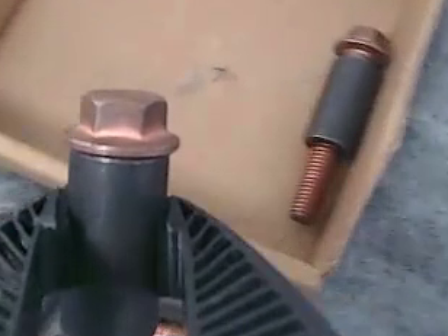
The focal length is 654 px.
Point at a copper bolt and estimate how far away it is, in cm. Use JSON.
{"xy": [121, 122], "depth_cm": 11.3}
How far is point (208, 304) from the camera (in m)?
0.093
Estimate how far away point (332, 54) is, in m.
0.253
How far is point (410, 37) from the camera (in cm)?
22.3
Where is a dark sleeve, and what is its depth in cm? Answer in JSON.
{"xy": [109, 261], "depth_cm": 11.5}
